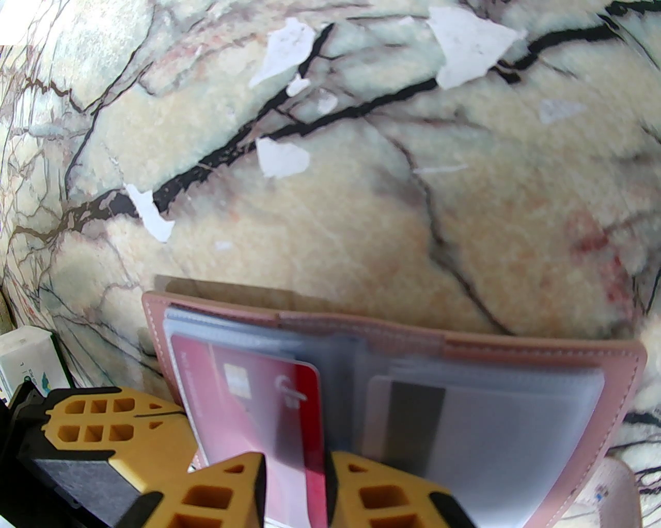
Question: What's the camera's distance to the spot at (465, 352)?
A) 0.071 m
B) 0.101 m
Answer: A

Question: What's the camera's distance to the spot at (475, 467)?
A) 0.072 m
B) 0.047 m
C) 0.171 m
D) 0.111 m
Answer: A

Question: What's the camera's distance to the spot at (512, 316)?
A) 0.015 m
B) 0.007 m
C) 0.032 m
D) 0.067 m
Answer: D

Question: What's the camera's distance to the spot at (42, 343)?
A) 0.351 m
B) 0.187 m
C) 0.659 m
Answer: B

